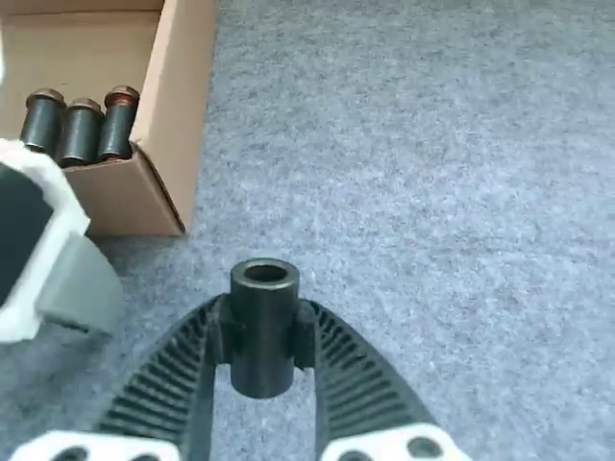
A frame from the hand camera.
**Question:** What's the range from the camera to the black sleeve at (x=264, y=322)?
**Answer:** 11.5 cm.

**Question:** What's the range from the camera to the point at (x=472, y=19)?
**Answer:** 28.8 cm.

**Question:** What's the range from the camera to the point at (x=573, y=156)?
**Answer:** 22.7 cm.

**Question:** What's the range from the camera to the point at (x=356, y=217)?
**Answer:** 21.0 cm.

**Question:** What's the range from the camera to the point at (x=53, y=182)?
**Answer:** 11.8 cm.

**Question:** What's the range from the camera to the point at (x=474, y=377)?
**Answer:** 17.1 cm.

